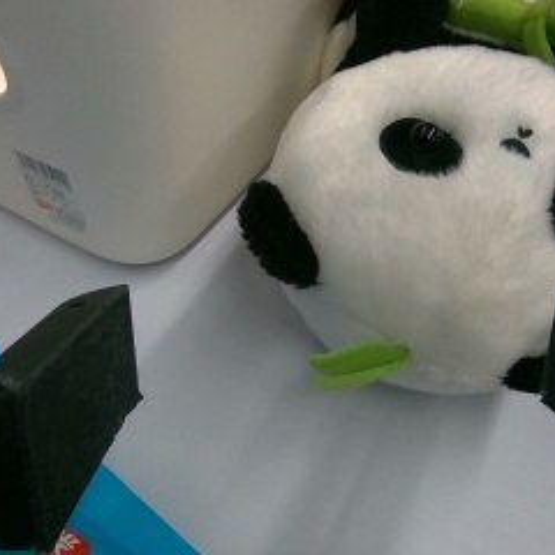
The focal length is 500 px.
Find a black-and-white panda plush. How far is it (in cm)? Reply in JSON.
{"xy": [433, 206], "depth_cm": 14.6}
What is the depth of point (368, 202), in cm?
15.3
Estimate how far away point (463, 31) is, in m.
0.203
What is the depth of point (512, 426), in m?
0.213
